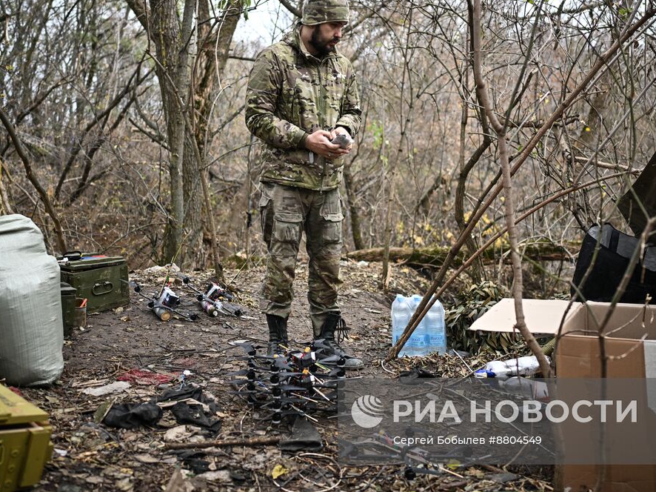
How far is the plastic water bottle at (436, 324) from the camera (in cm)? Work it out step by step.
Edges: (436, 300), (439, 353)
Physical size ≈ 35.1 cm
Size in pixels = √((439 - 436)² + (353 - 300)²) = 53 px
Focal length ≈ 670 px
Distance from the camera = focal length · physical size / size in pixels = 670 · 35.1 / 53 = 443.7 cm
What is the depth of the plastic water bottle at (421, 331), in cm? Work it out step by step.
Edges: (414, 295), (414, 356)
Physical size ≈ 39.8 cm
Size in pixels = 356 - 295 = 61 px
Distance from the camera = focal length · physical size / size in pixels = 670 · 39.8 / 61 = 437.1 cm
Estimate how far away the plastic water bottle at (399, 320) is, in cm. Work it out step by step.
Edges: (396, 295), (397, 342)
Physical size ≈ 31.9 cm
Size in pixels = √((397 - 396)² + (342 - 295)²) = 47 px
Distance from the camera = focal length · physical size / size in pixels = 670 · 31.9 / 47 = 454.7 cm
